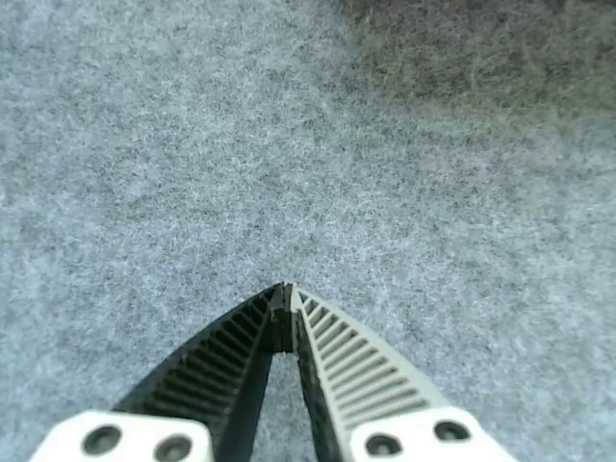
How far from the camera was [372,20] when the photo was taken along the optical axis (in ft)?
0.43

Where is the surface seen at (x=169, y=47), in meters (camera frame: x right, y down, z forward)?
(-0.038, -0.052, 0.129)

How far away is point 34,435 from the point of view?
12.3 centimetres

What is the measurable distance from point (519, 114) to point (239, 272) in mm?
95

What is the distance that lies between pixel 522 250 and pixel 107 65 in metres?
0.13

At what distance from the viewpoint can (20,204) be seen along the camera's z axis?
12.6 cm

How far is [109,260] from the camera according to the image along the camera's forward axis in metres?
0.12

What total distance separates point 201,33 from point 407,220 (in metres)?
0.08

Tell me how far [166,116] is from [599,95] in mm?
130

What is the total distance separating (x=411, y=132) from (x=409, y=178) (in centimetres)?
1.4

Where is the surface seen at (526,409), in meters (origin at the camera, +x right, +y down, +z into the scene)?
(0.066, 0.054, 0.129)

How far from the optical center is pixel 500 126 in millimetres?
131

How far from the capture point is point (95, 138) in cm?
12.7

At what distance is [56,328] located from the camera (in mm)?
124

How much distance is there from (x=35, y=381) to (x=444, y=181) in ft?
0.43

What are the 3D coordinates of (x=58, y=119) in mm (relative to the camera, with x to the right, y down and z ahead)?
(-70, -31, 127)

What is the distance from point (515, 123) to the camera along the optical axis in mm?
131

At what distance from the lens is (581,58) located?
13.2 cm
